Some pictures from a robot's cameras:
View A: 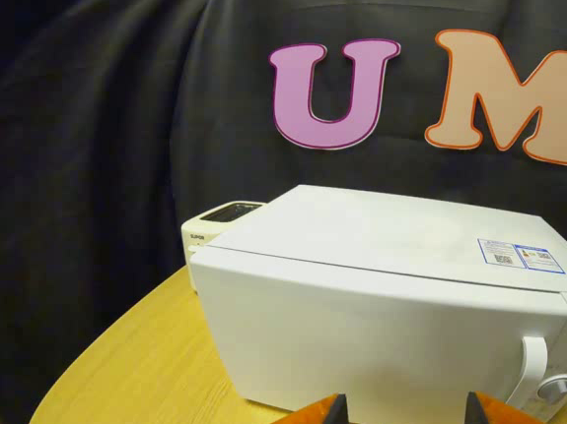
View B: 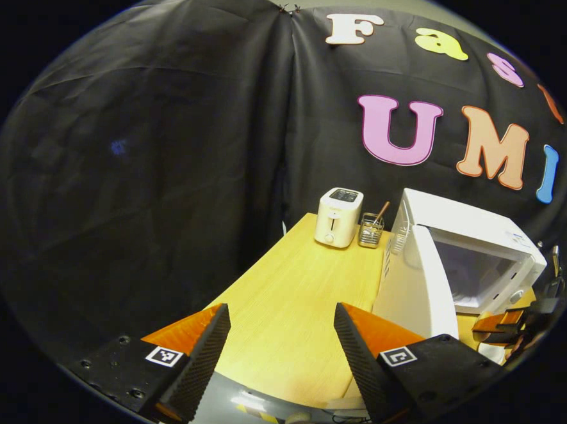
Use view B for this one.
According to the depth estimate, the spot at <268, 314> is 36.5 cm from the camera.
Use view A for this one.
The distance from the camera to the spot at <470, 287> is 18.7 cm.
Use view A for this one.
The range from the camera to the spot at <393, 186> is 64.0 cm.
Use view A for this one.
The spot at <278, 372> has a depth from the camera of 27.6 cm.
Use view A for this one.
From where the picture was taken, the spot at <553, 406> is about 15.8 cm away.
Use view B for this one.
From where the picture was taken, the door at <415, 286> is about 19.9 cm away.
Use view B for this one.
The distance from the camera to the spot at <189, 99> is 41.8 cm.
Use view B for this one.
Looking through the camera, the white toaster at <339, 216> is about 57.7 cm away.
